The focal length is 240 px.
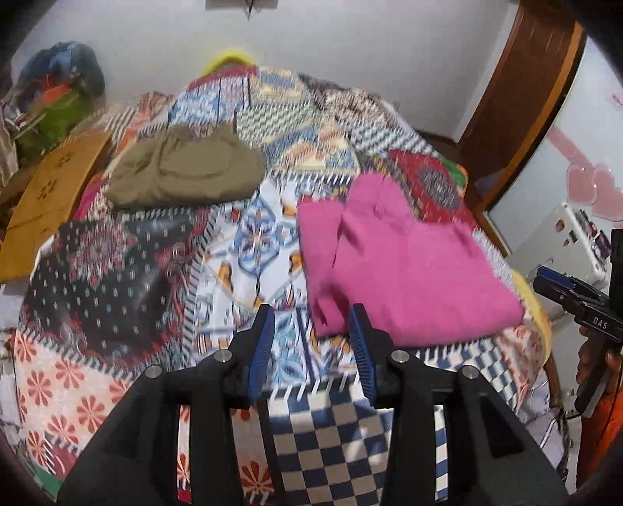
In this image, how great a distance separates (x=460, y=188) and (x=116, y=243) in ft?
2.128

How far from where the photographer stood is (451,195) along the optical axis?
1.389ft

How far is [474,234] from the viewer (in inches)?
14.38

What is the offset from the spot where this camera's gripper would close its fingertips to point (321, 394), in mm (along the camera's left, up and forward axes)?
(-6, -65, 14)

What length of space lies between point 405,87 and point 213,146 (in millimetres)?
1755

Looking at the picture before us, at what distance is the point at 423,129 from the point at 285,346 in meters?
2.294

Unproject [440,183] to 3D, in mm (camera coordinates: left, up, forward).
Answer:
(-262, 138, 428)

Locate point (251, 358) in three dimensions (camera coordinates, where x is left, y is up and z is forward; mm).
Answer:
(22, -38, 77)

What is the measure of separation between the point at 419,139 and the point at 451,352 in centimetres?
53.8

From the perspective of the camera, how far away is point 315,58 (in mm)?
1161

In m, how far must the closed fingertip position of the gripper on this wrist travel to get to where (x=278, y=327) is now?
0.069

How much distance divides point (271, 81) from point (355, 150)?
41.5 cm

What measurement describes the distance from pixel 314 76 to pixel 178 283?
158.8cm

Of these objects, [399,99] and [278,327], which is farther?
[399,99]

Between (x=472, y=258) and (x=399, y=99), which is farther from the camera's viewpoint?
(x=399, y=99)

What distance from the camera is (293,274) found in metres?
0.228

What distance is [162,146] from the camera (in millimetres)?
322

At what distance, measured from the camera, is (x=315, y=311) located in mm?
184

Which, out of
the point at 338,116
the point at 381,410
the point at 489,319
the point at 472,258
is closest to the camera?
the point at 381,410

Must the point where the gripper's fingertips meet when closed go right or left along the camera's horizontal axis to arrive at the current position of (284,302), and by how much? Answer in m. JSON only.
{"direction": "left", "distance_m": 0.024}

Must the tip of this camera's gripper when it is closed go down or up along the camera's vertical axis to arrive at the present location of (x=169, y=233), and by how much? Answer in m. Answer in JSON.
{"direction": "up", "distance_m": 0.054}

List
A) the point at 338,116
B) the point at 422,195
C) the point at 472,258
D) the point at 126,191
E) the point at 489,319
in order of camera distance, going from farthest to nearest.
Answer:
the point at 338,116 > the point at 422,195 > the point at 126,191 > the point at 472,258 > the point at 489,319

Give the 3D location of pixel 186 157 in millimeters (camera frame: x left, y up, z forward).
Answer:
(209, 155, 335)

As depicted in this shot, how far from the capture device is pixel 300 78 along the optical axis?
63.9cm

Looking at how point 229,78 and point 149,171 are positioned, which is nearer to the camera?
point 149,171

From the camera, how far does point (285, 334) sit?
0.182 metres

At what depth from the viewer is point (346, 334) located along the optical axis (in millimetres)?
178
